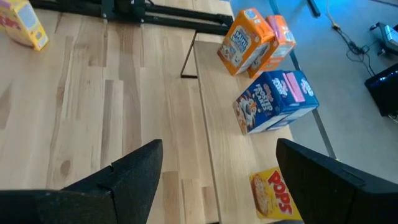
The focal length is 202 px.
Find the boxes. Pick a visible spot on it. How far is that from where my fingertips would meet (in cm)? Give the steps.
Where the fingertips would meet: pixel (222, 146), depth ~ 10.9 cm
Boxes: pixel (273, 99), depth ~ 31.7 cm
Forward = object depth - fingertip depth = 31.7 - 10.9 = 20.8 cm
Right of the fingertips ~ 10.0 cm
Down from the fingertips ~ -3.9 cm
Straight-line distance = sqrt(forward**2 + right**2 + down**2) = sqrt(20.8**2 + 10.0**2 + (-3.9)**2) = 23.4 cm
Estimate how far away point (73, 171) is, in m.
0.418
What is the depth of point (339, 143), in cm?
188.1
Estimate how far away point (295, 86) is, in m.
0.331
